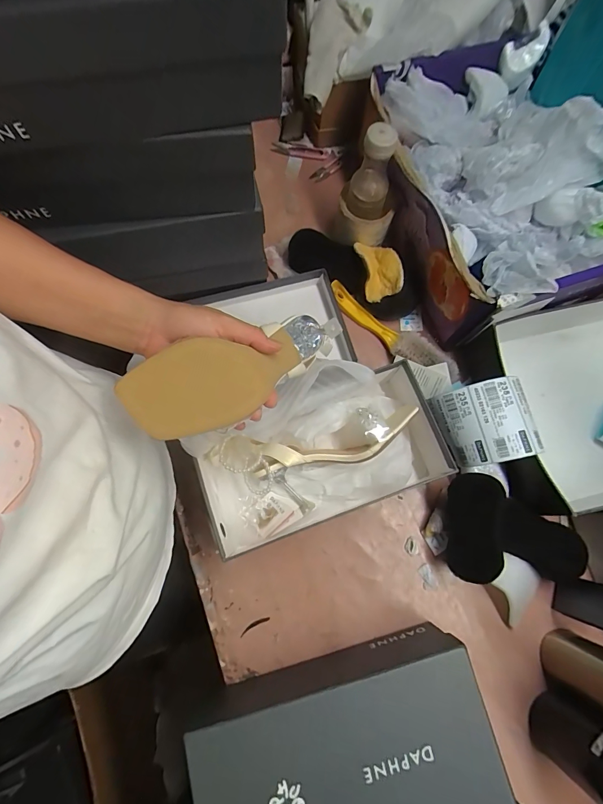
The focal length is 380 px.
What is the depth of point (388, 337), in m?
0.559
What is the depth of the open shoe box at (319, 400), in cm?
48.3
